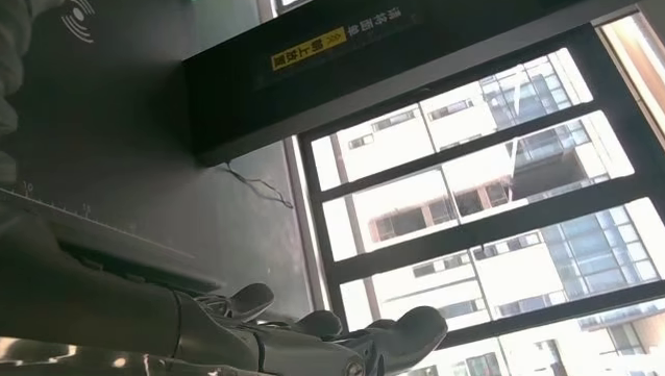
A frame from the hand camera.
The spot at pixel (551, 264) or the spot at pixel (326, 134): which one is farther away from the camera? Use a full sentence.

As for the spot at pixel (551, 264) and the spot at pixel (326, 134), the farther away is the spot at pixel (326, 134).

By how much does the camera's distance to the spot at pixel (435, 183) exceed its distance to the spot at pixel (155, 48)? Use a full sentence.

The range offset of the spot at pixel (435, 183) beyond the spot at pixel (155, 48) is 2.80 m.

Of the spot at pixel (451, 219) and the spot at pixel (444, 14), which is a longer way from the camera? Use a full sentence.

Of the spot at pixel (451, 219) and the spot at pixel (444, 14), the more remote from the camera is the spot at pixel (451, 219).

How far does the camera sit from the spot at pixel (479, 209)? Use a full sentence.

From the lens, the spot at pixel (479, 209) is about 3.13 m away.

